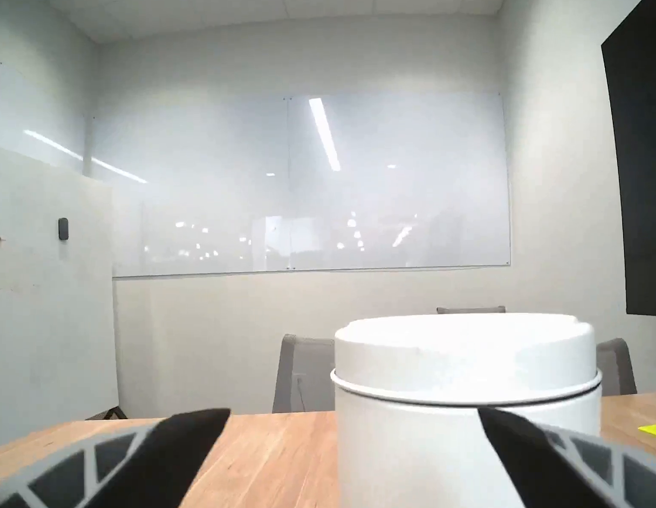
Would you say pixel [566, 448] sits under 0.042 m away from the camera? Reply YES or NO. NO
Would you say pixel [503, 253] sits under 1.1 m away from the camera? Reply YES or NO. NO
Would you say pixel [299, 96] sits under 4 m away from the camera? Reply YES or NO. YES
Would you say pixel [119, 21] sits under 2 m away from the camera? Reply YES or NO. NO
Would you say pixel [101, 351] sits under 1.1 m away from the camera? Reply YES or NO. NO
